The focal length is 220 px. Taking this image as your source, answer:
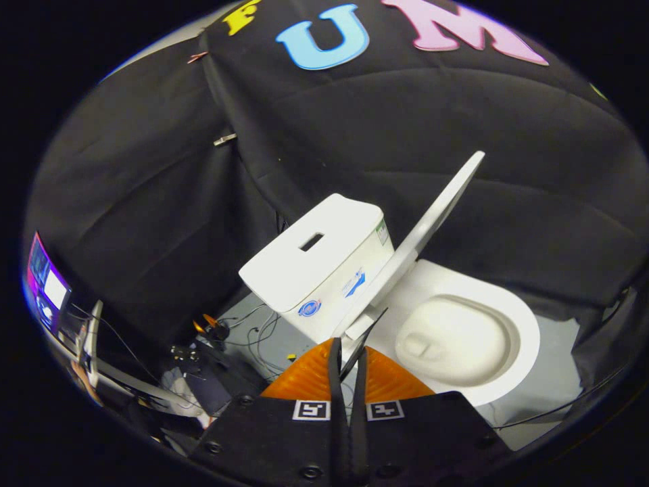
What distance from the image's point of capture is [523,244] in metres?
0.475

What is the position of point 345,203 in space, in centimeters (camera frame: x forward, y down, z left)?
(61.0, -12.7, -5.6)

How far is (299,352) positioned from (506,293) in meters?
0.929

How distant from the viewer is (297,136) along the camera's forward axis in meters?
0.809

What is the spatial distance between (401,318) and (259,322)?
979 millimetres

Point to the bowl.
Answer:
[458,338]

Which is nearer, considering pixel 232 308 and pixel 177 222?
pixel 177 222

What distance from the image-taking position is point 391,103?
478 millimetres

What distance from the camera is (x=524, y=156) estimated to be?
1.073 feet

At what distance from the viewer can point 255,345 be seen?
1060mm

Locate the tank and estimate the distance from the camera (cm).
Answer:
(316, 267), 45.9 cm

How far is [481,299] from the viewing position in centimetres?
38.7

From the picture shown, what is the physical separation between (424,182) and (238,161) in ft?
2.936

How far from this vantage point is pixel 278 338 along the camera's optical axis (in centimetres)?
105.3

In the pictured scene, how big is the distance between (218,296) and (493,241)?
4.694ft

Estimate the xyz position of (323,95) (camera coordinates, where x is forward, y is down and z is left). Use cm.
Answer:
(58.2, -56.4, 2.1)

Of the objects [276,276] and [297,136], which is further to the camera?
[297,136]

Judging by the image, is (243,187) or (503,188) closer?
(503,188)

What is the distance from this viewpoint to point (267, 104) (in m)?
0.753
